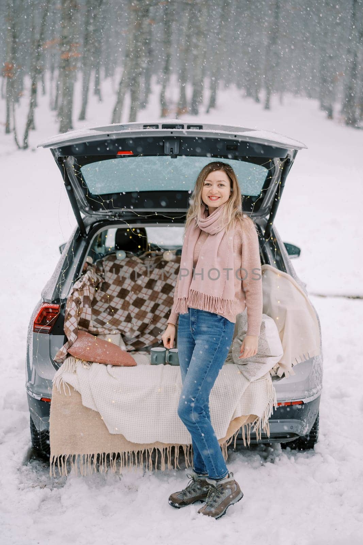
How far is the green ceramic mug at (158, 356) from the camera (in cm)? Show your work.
Endpoints: (158, 347), (158, 365)
True size: about 12.6 cm
Size in the image = 365 - 347 = 18 px
Focal length: about 430 px
Distance = focal length * true size / size in the image = 430 * 12.6 / 18 = 301.0 cm
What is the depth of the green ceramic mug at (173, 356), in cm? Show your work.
Endpoints: (173, 348), (173, 365)
True size: about 11.9 cm
Size in the image = 365 - 348 = 17 px
Distance = focal length * true size / size in the image = 430 * 11.9 / 17 = 301.0 cm
